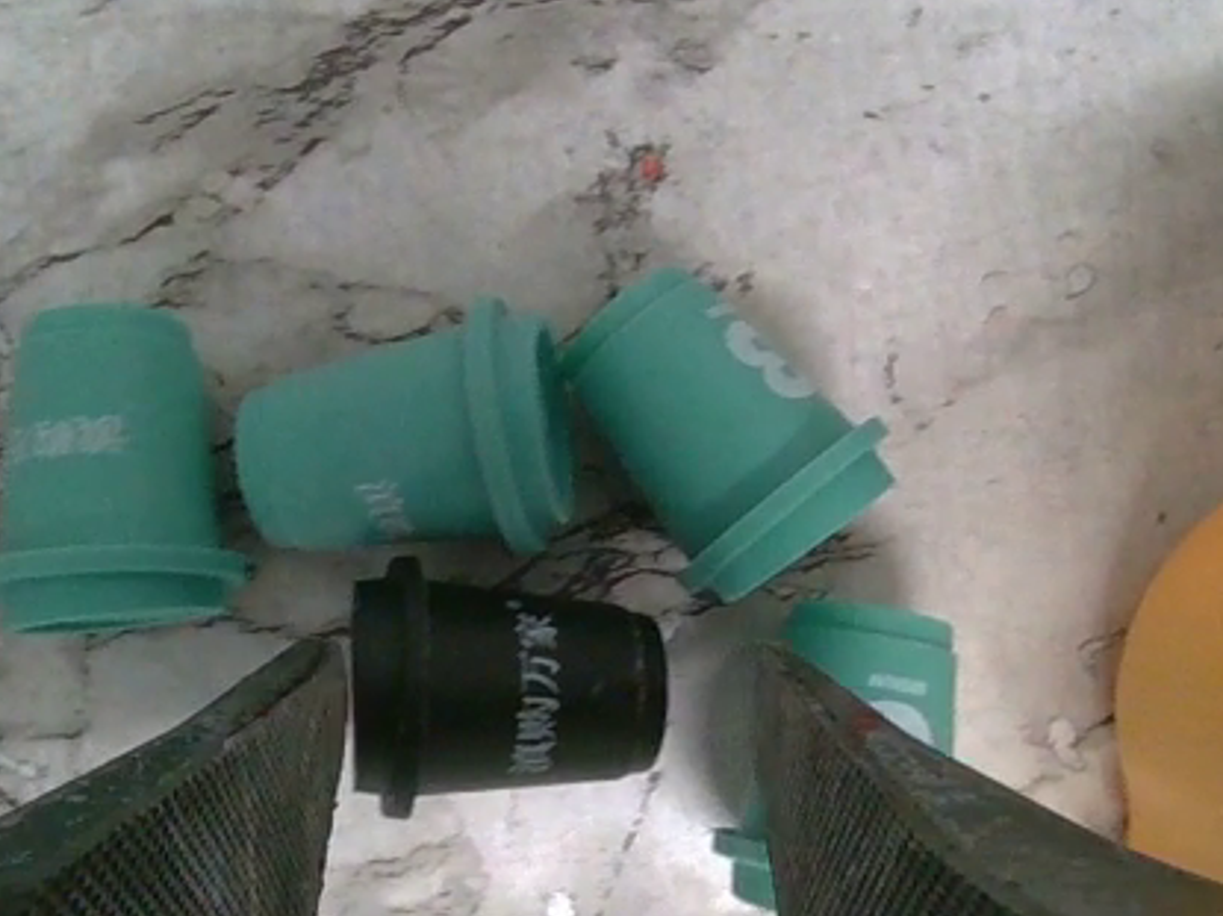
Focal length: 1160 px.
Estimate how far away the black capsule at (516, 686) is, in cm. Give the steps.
Physical span ~ 4.3 cm
Edge pixels: (353, 690), (668, 683)
Apparent span = sqrt((668 - 353)**2 + (690 - 683)**2) = 315 px
Distance from the camera = focal length * physical span / apparent span = 1160 * 4.3 / 315 = 15.8 cm
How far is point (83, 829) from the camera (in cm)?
8.5
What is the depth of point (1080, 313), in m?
0.19
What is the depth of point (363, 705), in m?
0.15
